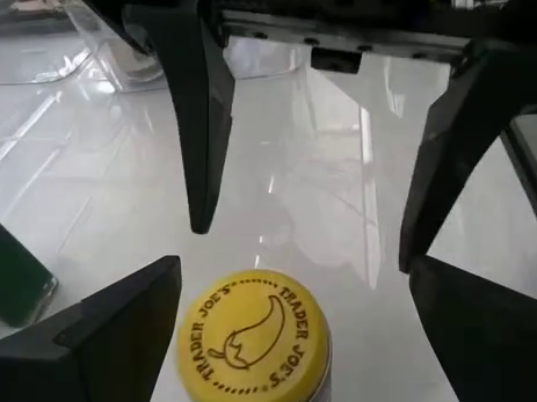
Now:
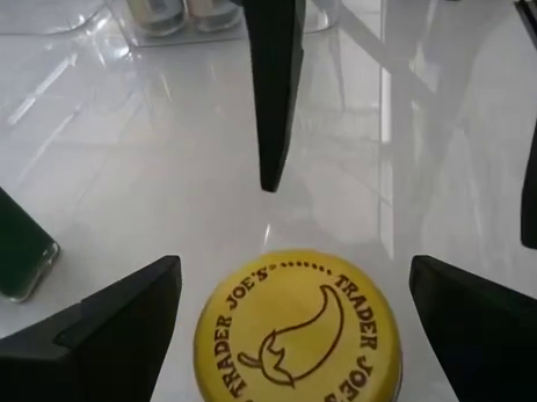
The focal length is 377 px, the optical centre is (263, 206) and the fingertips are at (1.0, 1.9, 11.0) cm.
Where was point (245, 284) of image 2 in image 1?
[213, 298]
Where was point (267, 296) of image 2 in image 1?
[229, 306]
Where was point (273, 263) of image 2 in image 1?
[234, 281]
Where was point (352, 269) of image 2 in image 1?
[293, 283]
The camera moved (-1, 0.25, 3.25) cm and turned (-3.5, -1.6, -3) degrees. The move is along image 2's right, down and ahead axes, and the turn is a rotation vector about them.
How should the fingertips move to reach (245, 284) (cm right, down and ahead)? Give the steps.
In image 1: (213, 298)
Lens distortion: small
With the camera's turn undone = (213, 298) rotated by (3.5, 1.6, 3) degrees = (220, 271)
Shift in x = 220 - 245 = -25 px
Pixels from centre = 220 - 263 = -43 px
Depth = (focal length × move right - pixels from centre × move ahead) / shift = (377 × (-1) - (-43) × 3.25) / (-25) = (-377 - (-139.75)) / (-25) = -237.25 / (-25) = 9.5 cm
Right of the camera = (x - centre x) × depth / focal length = (245 - 263) × 9.5 / 377 = -0.5 cm
Down from the camera = (y - centre y) × depth / focal length = (284 - 206) × 9.5 / 377 = 2.0 cm
From the fingertips = (right, down, depth) - fingertips = (-0.5, 2.0, 9.5) - (1.0, 1.9, 11.0) = (-1.5, 0.1, -1.5) cm
Between the fingers? yes
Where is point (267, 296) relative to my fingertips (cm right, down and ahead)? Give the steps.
In image 1: (229, 306)
Lens distortion: small
With the camera's turn undone = (229, 306) rotated by (3.5, 1.6, 3) degrees = (235, 280)
Shift in x = 235 - 267 = -32 px
Pixels from centre = 235 - 263 = -28 px
Depth = (focal length × move right - pixels from centre × move ahead) / shift = (377 × (-1) - (-28) × 3.25) / (-32) = (-377 - (-91)) / (-32) = -286 / (-32) = 8.9 cm
Right of the camera = (x - centre x) × depth / focal length = (267 - 263) × 8.9 / 377 = 0.1 cm
Down from the camera = (y - centre y) × depth / focal length = (296 - 206) × 8.9 / 377 = 2.1 cm
From the fingertips = (right, down, depth) - fingertips = (0.1, 2.1, 8.9) - (1.0, 1.9, 11.0) = (-0.9, 0.2, -2.1) cm
Between the fingers? yes
